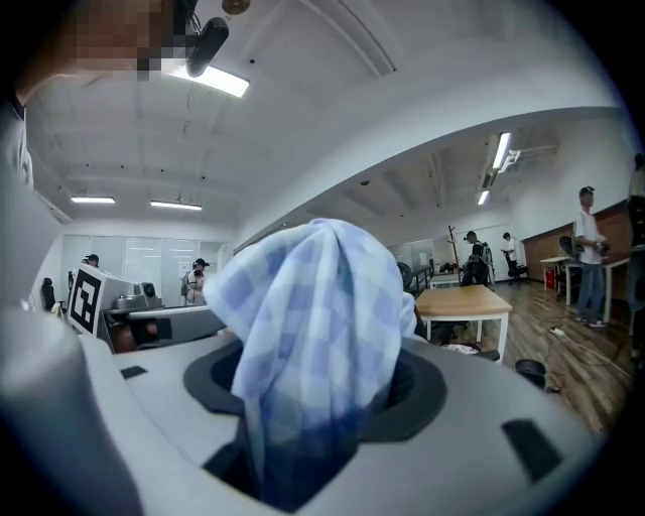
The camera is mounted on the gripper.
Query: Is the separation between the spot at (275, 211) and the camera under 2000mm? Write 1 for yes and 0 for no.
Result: 0
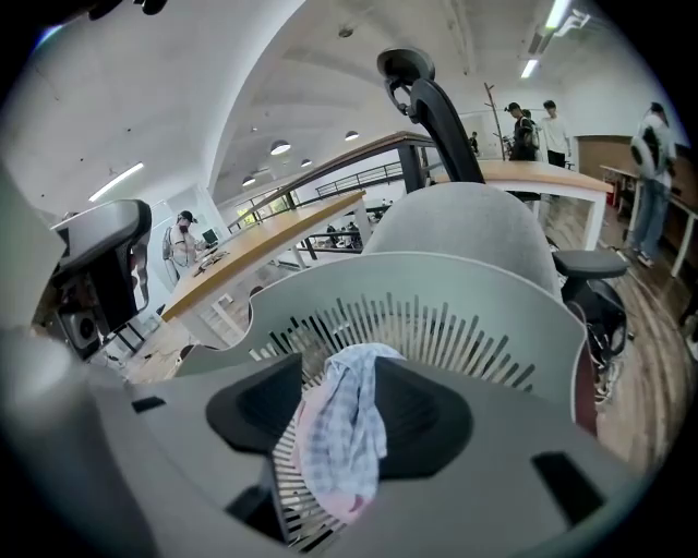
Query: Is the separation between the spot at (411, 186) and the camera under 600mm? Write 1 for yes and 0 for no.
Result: 0
